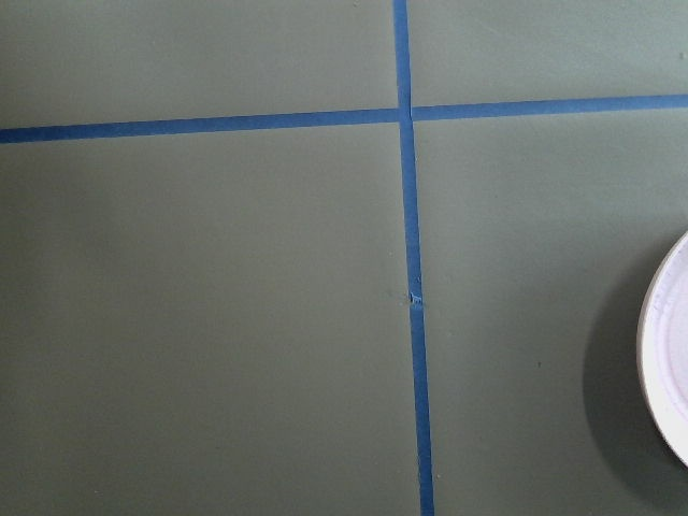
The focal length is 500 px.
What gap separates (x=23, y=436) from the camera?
1.180 feet

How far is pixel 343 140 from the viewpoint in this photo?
361 millimetres

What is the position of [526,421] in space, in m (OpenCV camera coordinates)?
(0.135, 0.120, 0.372)

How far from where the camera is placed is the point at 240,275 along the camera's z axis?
36.2cm

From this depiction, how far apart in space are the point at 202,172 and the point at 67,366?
0.170 m

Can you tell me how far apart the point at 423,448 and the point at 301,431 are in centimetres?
9.1

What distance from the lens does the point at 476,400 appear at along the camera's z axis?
1.215 feet

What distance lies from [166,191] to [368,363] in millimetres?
192

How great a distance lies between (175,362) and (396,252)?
179mm

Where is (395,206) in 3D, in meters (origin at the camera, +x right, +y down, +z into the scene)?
(0.037, -0.039, 0.364)

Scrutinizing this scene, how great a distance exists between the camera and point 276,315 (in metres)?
0.363

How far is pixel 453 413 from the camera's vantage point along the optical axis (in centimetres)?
37.0

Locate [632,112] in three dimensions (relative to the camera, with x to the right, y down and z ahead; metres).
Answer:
(0.212, -0.110, 0.368)

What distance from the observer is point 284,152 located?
1.181ft

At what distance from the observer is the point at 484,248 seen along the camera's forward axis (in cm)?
36.7

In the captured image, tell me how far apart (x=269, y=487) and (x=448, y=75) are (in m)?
0.328

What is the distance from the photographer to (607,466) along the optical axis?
375 millimetres

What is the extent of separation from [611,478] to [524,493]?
0.221 ft
